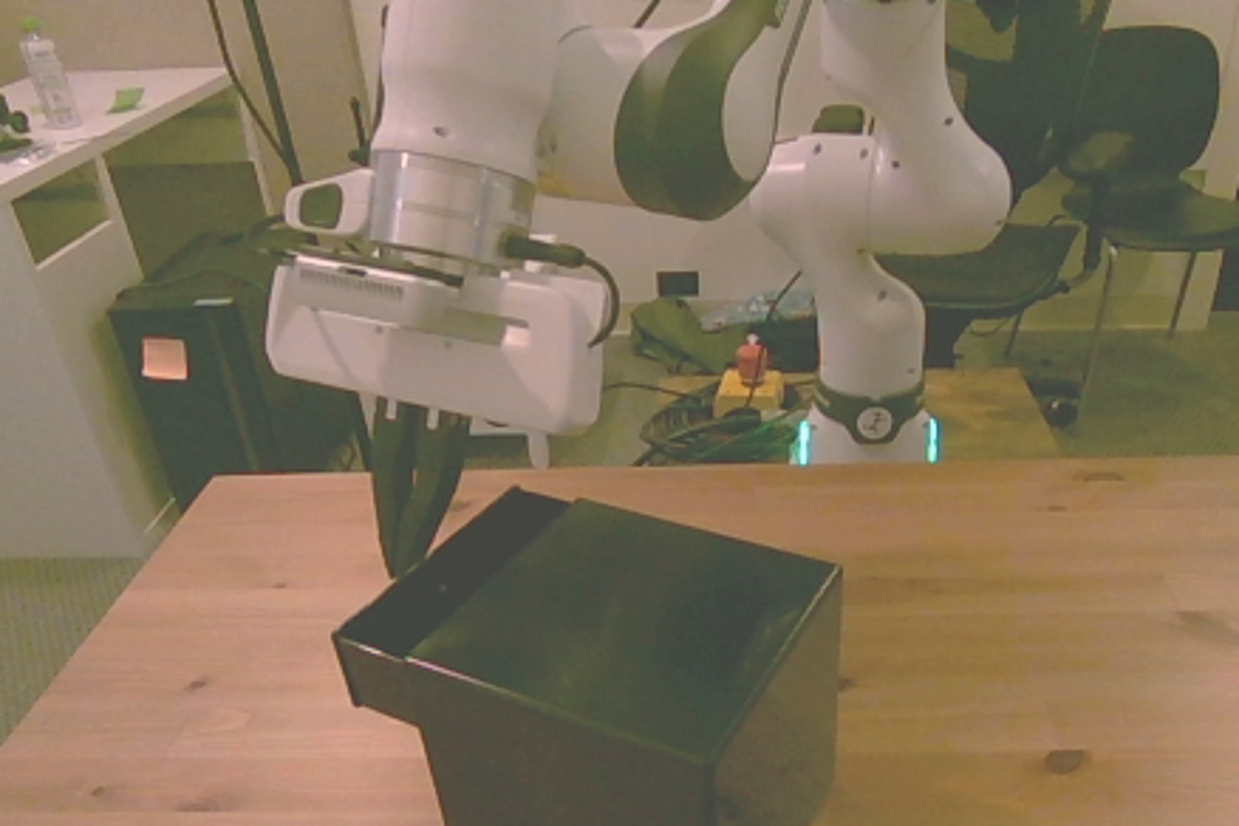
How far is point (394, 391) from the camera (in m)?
0.59
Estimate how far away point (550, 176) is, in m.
0.63
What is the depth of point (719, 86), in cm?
56.4
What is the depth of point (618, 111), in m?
0.58
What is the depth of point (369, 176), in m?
0.56
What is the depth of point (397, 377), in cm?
59.0
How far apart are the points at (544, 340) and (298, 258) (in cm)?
15.6
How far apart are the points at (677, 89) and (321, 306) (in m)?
0.23
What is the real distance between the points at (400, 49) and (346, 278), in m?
0.12
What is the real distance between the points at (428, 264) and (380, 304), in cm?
4.5
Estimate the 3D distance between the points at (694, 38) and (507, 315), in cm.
17.2
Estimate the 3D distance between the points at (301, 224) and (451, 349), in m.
0.11
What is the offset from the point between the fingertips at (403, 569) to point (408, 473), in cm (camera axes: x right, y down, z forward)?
0.9, -5.3, -2.1
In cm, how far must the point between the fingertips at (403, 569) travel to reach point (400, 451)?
6.8
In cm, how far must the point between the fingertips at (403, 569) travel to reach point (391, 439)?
7.4
